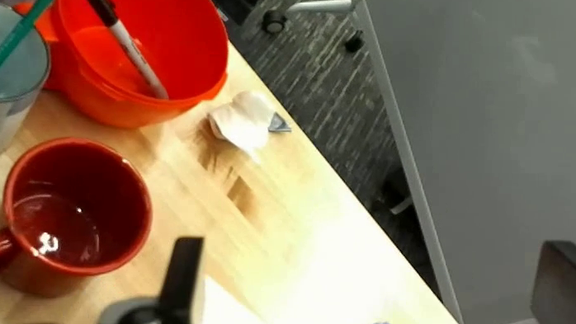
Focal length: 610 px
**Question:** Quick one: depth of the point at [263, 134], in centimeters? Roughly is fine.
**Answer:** 55 cm

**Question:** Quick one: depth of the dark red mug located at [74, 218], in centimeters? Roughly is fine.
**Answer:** 44 cm

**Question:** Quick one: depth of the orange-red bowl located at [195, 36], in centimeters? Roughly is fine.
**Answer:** 51 cm

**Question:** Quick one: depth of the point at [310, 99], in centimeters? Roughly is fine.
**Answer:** 215 cm

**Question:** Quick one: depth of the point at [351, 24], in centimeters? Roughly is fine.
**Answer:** 249 cm

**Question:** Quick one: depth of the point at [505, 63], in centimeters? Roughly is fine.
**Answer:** 167 cm

